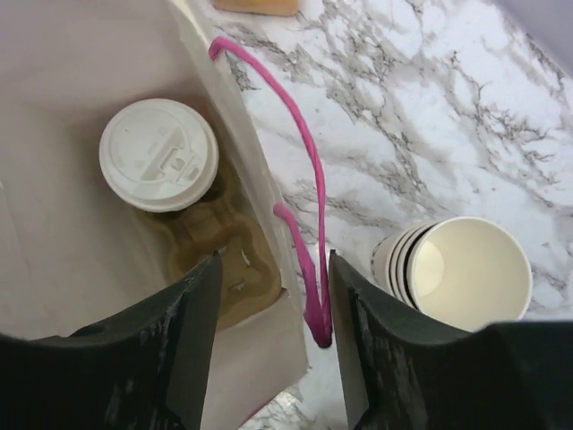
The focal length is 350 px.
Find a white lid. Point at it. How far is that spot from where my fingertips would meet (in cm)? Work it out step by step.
Where the fingertips would meet: pixel (274, 263), depth ~ 14.9 cm
White lid: pixel (158, 145), depth ~ 26.9 cm
Forward = object depth - fingertip depth = 26.9 - 14.9 = 12.0 cm
Right of the fingertips ~ -9.5 cm
Down from the fingertips ~ -7.4 cm
Straight-line distance = sqrt(forward**2 + right**2 + down**2) = sqrt(12.0**2 + (-9.5)**2 + (-7.4)**2) = 17.0 cm
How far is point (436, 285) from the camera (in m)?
0.348
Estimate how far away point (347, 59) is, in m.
0.420
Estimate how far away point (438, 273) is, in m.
0.349
